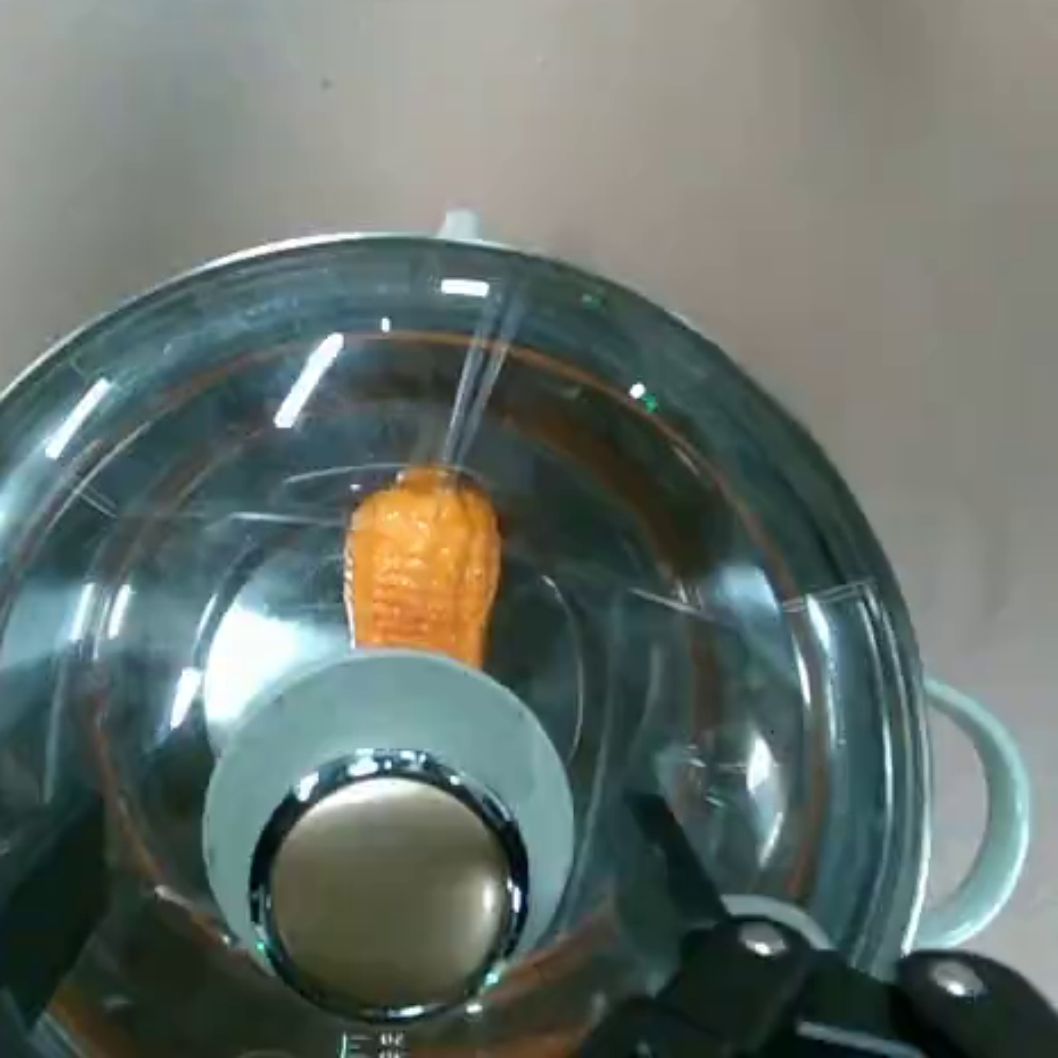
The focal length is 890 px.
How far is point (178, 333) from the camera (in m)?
0.188
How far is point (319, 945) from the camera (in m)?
0.118
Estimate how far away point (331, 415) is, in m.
0.205
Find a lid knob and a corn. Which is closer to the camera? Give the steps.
Lid knob: at (390, 858), depth ~ 11.8 cm
Corn: at (419, 563), depth ~ 21.7 cm
Comparison: 11.8 < 21.7
Answer: lid knob
